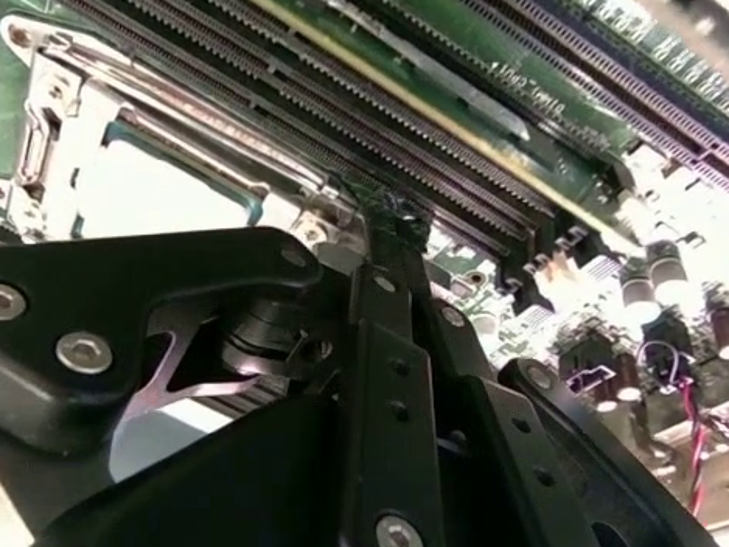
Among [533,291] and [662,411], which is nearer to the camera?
[533,291]

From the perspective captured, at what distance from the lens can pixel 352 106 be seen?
0.437ft

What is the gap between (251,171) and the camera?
0.494ft

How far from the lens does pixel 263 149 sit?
147 millimetres

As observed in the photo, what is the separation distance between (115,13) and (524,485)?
12.0cm

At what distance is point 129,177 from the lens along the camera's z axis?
0.152 m

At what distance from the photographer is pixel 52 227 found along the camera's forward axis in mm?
172

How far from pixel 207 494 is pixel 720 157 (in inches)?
4.37

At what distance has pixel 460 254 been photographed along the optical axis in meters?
0.162

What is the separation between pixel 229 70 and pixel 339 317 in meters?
0.061

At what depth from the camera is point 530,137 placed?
0.117 meters

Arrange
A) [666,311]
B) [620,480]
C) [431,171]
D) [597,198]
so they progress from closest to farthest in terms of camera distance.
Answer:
[620,480]
[597,198]
[431,171]
[666,311]

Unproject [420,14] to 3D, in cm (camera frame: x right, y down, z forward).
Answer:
(1.1, -5.0, 12.1)

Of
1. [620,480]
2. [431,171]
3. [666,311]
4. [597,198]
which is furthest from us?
[666,311]

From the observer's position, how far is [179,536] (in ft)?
0.194

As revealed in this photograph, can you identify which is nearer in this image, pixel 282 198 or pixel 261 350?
pixel 261 350

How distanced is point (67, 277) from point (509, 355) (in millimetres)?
136

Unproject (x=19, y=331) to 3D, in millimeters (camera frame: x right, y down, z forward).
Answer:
(-40, 7, 69)

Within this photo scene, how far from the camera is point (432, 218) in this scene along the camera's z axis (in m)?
0.152

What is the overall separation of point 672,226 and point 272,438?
0.112m

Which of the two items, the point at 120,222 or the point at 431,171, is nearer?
the point at 431,171

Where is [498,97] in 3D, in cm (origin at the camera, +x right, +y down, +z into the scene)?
(2.8, -3.6, 13.0)

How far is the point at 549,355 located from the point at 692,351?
38 mm
